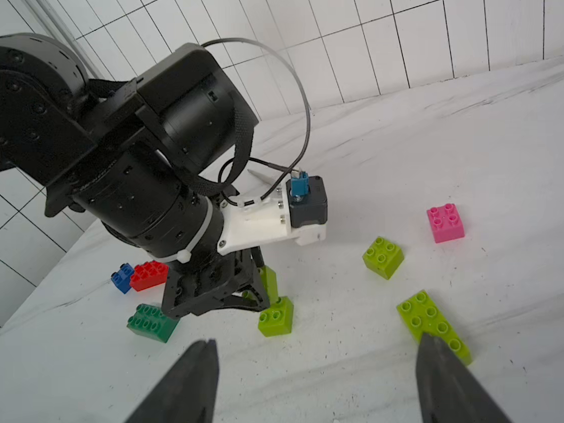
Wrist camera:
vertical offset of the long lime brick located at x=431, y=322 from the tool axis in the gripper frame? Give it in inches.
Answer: 6.5 in down
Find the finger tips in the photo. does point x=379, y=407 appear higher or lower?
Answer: lower
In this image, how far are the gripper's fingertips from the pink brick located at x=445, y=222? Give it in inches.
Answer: 12.3 in
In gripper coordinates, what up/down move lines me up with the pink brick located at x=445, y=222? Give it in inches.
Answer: 5.2 in down
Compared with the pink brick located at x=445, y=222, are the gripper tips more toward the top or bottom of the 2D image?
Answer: bottom
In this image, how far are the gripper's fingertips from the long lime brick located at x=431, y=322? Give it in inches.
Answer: 9.7 in
